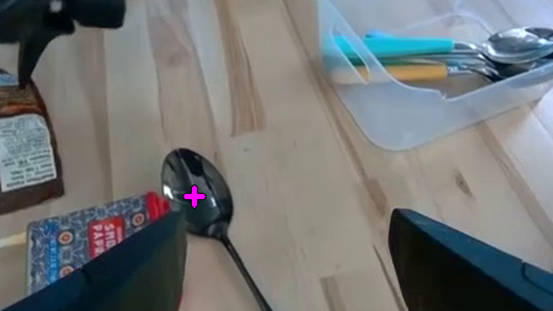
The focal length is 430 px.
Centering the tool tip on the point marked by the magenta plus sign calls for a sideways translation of 54 millimetres left.
